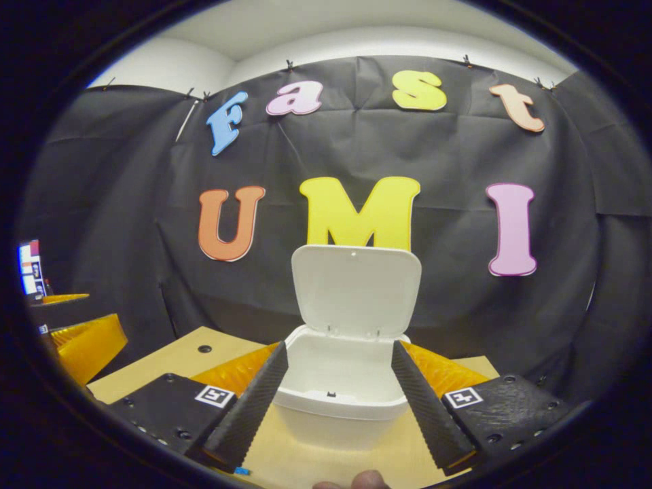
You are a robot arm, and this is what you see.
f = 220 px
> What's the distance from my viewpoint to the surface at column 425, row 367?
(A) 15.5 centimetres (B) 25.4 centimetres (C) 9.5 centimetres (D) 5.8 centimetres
C
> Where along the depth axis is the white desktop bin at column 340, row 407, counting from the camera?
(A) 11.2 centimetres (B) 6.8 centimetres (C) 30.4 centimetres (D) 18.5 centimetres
D
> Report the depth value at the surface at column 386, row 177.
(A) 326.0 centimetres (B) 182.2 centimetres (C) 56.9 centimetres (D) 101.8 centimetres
C
